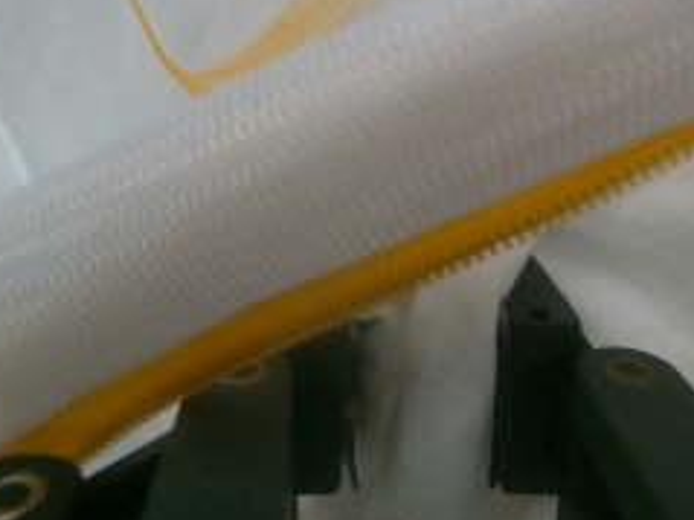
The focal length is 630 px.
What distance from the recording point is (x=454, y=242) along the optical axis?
0.063m

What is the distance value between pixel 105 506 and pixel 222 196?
0.033m

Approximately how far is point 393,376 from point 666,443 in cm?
3.6

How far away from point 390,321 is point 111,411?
0.037m

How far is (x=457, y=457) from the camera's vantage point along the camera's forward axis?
0.280 feet

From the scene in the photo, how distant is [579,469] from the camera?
2.81 inches

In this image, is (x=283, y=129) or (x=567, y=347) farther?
(x=567, y=347)

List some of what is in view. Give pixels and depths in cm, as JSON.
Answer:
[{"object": "yellow zipper", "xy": [538, 213], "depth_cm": 6.3}]

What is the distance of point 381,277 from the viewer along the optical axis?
6.5 centimetres

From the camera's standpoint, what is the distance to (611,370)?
0.072 m

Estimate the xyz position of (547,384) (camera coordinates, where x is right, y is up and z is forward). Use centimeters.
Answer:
(2.5, -1.5, 7.9)

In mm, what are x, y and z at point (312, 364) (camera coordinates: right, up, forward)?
(-4, -13, 79)

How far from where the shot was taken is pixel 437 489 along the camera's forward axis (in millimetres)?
87

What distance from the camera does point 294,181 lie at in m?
0.057

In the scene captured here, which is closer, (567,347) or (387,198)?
(387,198)

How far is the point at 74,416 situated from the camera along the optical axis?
0.221 ft
